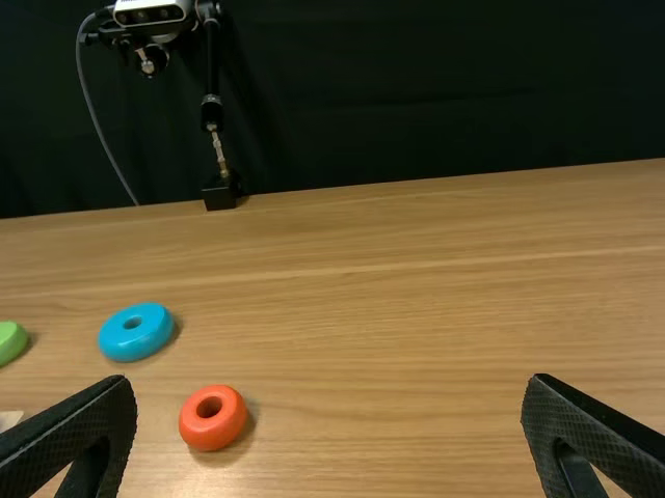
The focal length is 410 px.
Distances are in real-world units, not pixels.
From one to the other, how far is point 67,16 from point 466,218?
690 millimetres

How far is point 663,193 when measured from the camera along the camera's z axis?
47.9cm

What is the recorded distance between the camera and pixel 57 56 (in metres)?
0.669

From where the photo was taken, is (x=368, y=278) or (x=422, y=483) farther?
(x=368, y=278)

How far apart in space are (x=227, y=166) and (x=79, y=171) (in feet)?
1.149

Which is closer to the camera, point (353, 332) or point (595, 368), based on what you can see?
point (595, 368)

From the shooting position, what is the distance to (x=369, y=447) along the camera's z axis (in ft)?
0.813

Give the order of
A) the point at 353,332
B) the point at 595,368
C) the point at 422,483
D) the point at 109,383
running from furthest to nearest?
the point at 353,332
the point at 595,368
the point at 422,483
the point at 109,383

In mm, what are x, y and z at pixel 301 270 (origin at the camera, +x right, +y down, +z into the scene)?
(-26, 21, 434)

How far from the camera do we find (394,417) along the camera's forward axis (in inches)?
10.39

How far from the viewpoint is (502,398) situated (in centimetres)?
26.5

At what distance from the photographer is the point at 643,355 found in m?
0.281

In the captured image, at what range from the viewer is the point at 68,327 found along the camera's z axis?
398mm

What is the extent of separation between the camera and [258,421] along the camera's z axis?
0.901 ft

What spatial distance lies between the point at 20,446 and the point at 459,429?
0.243 metres

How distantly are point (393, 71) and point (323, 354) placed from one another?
1.648 ft

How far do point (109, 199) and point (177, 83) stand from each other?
0.934ft

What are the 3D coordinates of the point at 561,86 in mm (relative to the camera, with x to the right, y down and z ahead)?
(366, -256, 620)

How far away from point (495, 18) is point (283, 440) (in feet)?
2.082

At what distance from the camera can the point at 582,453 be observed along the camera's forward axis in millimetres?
73

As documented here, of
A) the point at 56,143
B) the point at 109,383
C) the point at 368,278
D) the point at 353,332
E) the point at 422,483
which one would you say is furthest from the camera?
the point at 56,143

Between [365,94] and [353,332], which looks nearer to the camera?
[353,332]

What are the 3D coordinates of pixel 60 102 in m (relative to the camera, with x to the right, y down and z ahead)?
(-0.470, -0.264, 0.707)
